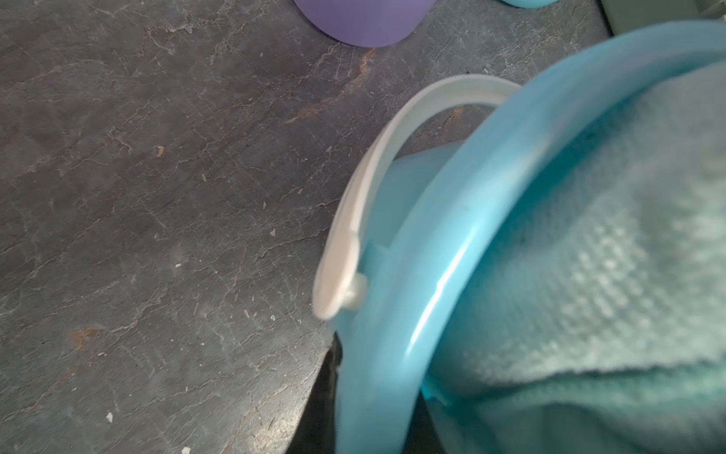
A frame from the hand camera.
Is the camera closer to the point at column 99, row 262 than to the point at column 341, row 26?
Yes.
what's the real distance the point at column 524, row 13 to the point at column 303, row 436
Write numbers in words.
Forty-seven centimetres.
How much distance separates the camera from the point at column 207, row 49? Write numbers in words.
Twenty-six centimetres.
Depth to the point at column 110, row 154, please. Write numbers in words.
Twenty-four centimetres.
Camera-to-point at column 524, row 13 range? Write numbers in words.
Thirty-six centimetres.
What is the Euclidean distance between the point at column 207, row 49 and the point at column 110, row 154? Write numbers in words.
Twelve centimetres.
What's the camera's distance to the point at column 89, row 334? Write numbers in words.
Twenty-three centimetres.
